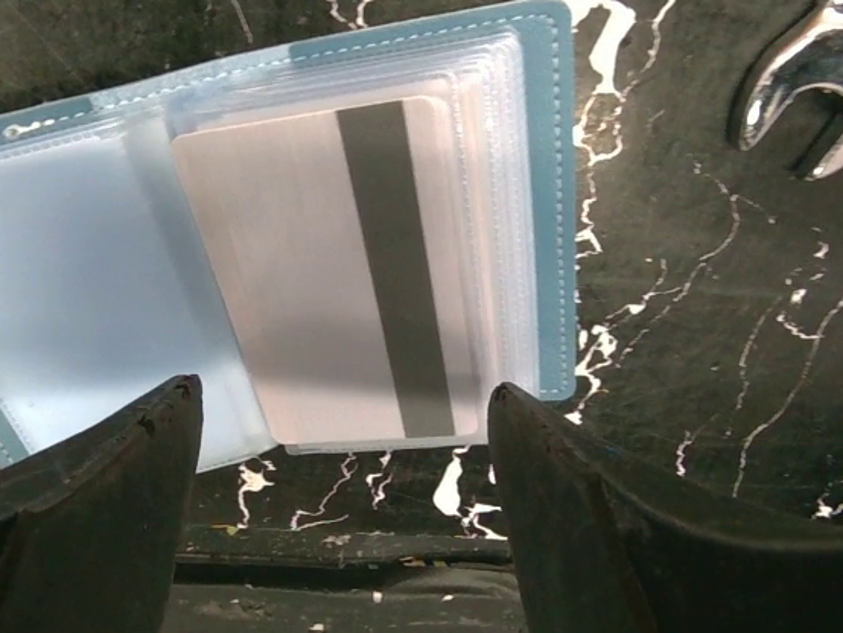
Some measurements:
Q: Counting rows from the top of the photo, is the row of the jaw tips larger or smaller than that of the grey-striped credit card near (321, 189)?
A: The row number is larger for the jaw tips.
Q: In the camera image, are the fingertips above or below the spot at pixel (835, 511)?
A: The fingertips appear above the spot at pixel (835, 511) in the camera image.
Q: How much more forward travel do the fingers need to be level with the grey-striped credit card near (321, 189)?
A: 0.023 m or so.
